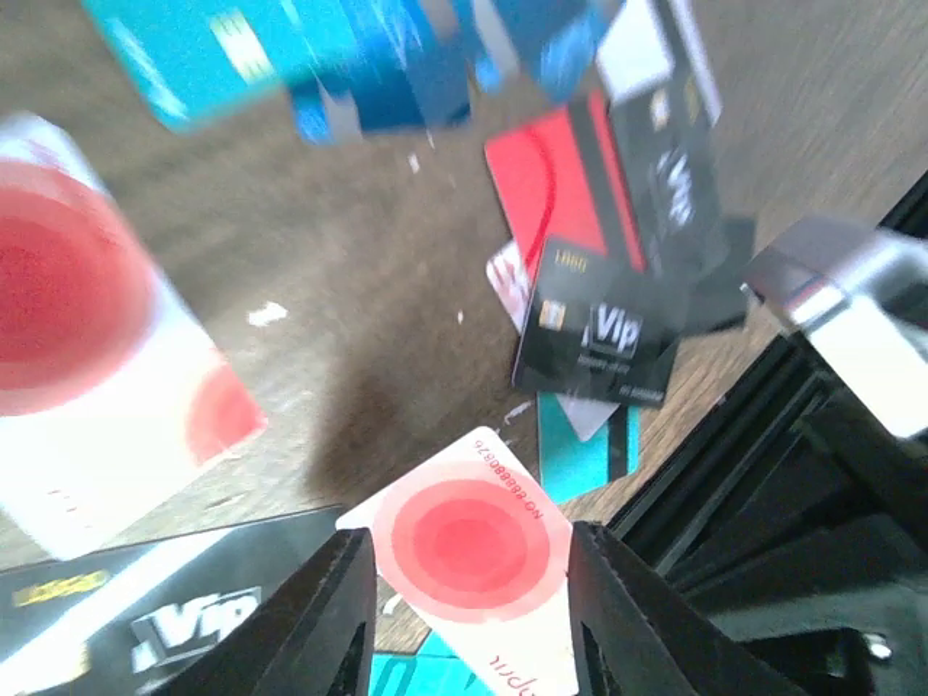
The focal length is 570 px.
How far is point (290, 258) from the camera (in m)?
0.15
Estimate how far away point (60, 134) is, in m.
0.12
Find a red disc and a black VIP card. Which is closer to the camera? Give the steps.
Red disc: pixel (76, 271), depth ≈ 12.8 cm
Black VIP card: pixel (603, 322), depth ≈ 22.7 cm
Comparison: 12.8 < 22.7
Closer: red disc
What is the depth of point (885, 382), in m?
0.11
